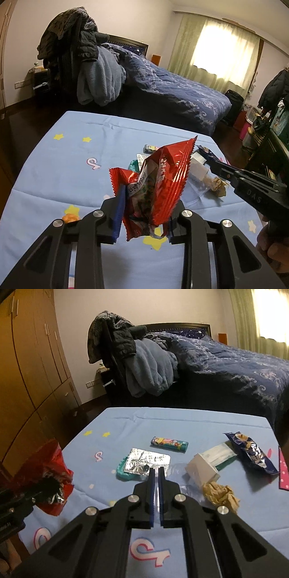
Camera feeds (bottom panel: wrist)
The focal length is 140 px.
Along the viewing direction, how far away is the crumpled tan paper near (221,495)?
0.148 m
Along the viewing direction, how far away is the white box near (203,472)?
0.187 m
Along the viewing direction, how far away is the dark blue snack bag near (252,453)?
0.191 m
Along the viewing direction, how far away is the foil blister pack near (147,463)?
0.249 m
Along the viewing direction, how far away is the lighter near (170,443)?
0.279 m
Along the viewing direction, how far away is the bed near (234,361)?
0.583 m
